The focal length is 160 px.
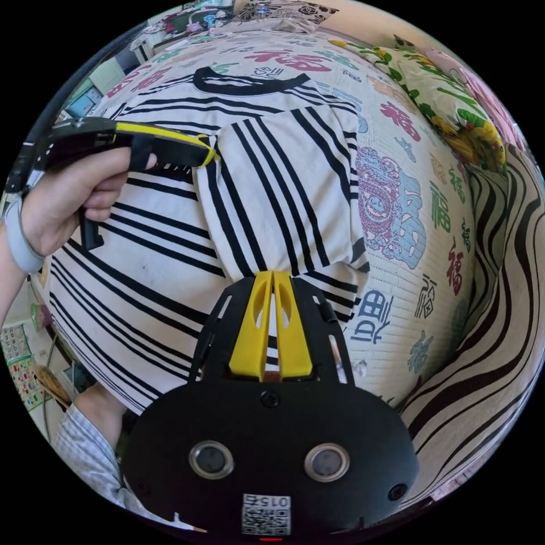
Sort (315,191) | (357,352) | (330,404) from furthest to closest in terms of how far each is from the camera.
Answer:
(357,352) > (315,191) > (330,404)

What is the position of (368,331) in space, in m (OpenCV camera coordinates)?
(0.144, 0.082, 0.210)

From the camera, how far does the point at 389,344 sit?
21.9 centimetres

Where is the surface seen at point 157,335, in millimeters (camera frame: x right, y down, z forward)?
(-160, 79, 178)

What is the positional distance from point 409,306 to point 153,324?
0.41m

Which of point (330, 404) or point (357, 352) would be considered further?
point (357, 352)

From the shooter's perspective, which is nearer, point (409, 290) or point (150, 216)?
point (150, 216)

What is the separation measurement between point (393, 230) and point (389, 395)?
329mm

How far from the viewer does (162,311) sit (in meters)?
0.18

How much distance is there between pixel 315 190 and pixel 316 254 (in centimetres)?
7.4

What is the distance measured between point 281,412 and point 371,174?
0.30m

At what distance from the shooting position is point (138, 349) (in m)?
0.18

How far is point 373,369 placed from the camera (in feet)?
0.71

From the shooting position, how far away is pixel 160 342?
0.585ft

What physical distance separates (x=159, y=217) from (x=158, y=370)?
0.22 metres

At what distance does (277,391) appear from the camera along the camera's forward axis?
1.85 inches

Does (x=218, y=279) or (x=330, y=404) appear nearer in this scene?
(x=330, y=404)

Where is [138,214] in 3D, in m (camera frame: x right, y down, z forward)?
(-0.190, -0.088, 0.166)

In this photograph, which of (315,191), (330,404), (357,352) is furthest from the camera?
(357,352)

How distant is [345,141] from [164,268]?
0.31 meters

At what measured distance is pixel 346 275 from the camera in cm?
18.6

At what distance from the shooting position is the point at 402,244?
0.21m

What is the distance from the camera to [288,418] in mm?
39
